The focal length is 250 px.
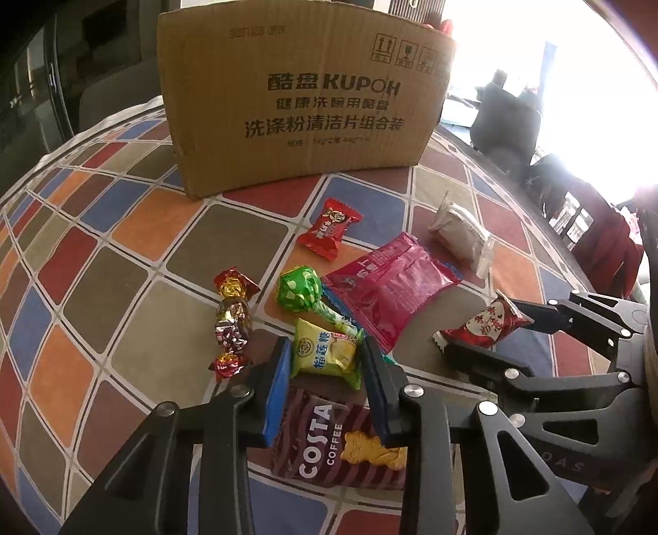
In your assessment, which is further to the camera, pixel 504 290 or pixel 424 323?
pixel 504 290

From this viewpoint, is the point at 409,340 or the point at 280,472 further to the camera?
the point at 409,340

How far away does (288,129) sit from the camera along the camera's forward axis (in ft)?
0.51

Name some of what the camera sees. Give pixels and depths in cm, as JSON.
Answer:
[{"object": "desk", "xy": [136, 284], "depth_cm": 13.3}, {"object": "foil-wrapped candy", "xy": [232, 317], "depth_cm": 11.2}, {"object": "green lollipop", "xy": [296, 288], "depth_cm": 12.1}, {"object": "cardboard box", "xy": [304, 95], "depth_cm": 13.6}, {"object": "small red candy", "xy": [329, 229], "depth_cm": 15.8}, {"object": "Costa Coffee pack", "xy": [329, 445], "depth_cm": 9.6}]

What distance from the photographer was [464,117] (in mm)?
2183

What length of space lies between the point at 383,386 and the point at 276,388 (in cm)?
3.6

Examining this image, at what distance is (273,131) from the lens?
0.15m

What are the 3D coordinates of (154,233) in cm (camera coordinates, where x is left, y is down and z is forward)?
(12.8, -3.4, 15.6)

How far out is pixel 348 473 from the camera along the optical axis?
8.9cm

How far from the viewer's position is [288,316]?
13.7 cm

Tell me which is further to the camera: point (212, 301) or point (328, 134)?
point (328, 134)

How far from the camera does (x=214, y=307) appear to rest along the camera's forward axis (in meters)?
0.13

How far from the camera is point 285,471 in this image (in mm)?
91

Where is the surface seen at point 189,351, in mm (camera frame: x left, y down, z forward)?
(73, 38, 118)

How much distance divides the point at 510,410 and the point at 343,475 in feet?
0.25

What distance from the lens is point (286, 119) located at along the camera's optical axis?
0.486ft

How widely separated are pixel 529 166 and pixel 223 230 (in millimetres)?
647

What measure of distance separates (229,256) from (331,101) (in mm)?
129
